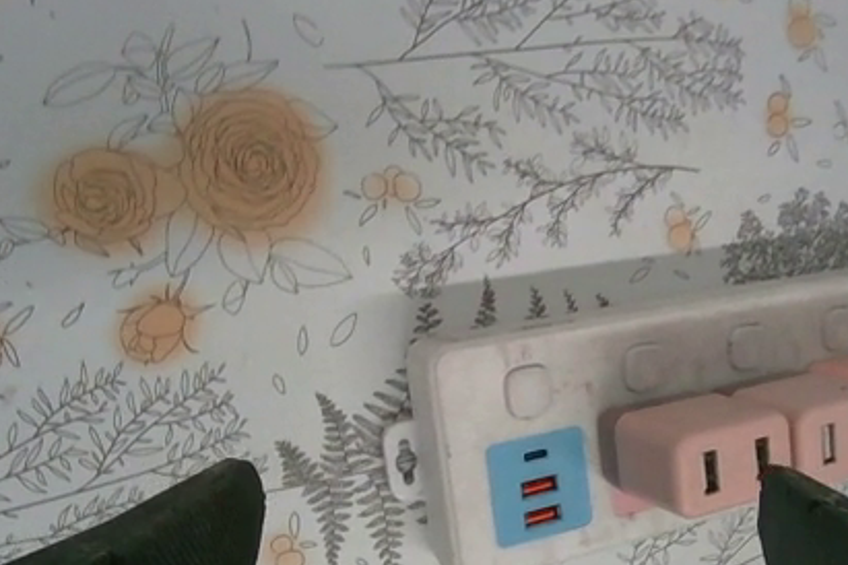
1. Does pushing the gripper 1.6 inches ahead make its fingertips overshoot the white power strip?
No.
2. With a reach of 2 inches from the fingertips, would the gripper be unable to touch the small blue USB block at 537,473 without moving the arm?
Yes.
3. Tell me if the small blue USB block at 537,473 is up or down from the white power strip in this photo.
Down.
